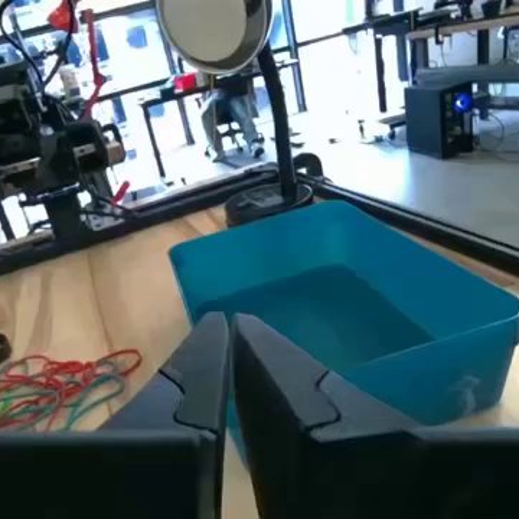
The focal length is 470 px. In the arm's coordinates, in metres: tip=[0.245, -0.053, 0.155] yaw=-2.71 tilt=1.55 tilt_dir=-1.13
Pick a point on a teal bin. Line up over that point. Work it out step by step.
Teal bin: at (404, 322)
Where the gripper would land: below the picture
Error right in the picture ≈ 0.119 m
Error up in the picture ≈ 0.238 m
Picture right, in the arm's axes = (cos(yaw), sin(yaw)) = (cos(-2.71), sin(-2.71)) = (-0.908, -0.418)
Picture up, in the arm's axes = (-sin(yaw), cos(yaw)) = (0.418, -0.908)
Move = error right · picture right + error up · picture up = 0.119 · (-0.908, -0.418) + 0.238 · (0.418, -0.908) = (-0.009, -0.266) m
Goal = tip + move = (0.245, -0.053) + (-0.009, -0.266) = (0.236, -0.319) m
Length of the move = √((-0.009)² + (-0.266)²) = 0.266 m
Already lined up (within 0.02 m)? 0.266 ≥ 0.02, so no
